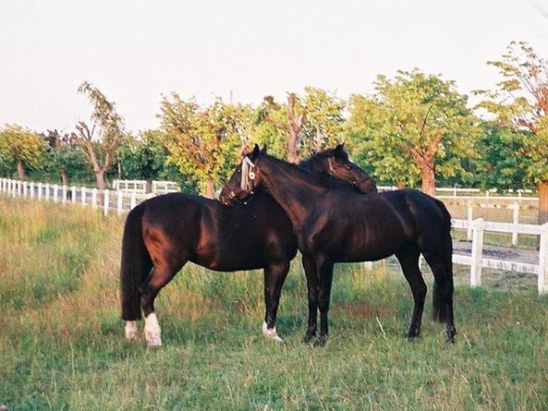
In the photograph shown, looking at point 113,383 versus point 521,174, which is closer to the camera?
point 113,383

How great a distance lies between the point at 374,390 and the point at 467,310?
14.4 feet

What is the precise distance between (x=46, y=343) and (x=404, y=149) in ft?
80.7

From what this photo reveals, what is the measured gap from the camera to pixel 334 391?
5.33 metres

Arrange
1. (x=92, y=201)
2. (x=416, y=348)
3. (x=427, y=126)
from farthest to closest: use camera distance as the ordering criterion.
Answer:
1. (x=427, y=126)
2. (x=92, y=201)
3. (x=416, y=348)

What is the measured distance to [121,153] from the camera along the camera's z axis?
48314 millimetres

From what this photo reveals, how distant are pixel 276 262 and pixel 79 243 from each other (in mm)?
6295

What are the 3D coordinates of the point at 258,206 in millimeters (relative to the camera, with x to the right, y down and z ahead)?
(-183, 17, 7994)

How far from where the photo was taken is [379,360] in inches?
252

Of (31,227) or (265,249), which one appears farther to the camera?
(31,227)

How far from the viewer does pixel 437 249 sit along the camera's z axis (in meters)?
8.01

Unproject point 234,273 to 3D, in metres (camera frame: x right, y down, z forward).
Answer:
(-0.62, 1.07, 10.47)

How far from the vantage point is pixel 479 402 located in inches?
191

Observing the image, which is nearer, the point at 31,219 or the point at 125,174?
the point at 31,219

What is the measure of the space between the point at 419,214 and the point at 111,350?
3.82 meters

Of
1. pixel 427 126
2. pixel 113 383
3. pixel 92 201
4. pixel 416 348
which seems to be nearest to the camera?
pixel 113 383

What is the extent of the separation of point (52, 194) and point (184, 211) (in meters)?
22.7

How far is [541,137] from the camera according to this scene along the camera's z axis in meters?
23.3

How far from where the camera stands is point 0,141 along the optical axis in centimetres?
5717

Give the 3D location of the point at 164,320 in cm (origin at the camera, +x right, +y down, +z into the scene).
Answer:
(-137, 143, 834)

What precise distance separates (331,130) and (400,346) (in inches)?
1087

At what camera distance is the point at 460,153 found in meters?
30.9

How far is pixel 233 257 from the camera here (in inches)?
304
